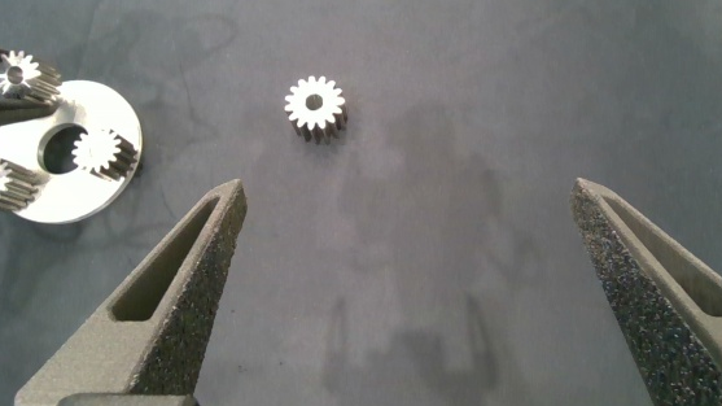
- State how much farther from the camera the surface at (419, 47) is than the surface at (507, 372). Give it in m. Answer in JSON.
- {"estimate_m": 0.082}
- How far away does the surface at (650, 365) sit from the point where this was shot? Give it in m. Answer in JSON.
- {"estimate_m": 0.086}
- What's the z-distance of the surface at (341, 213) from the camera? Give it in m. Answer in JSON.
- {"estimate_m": 0.363}
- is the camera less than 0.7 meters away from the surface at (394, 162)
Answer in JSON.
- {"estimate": true}
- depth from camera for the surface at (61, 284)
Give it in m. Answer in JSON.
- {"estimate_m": 0.364}
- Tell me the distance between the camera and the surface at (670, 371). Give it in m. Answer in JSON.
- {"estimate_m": 0.080}
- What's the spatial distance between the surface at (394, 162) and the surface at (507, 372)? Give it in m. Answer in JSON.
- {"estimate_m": 0.194}
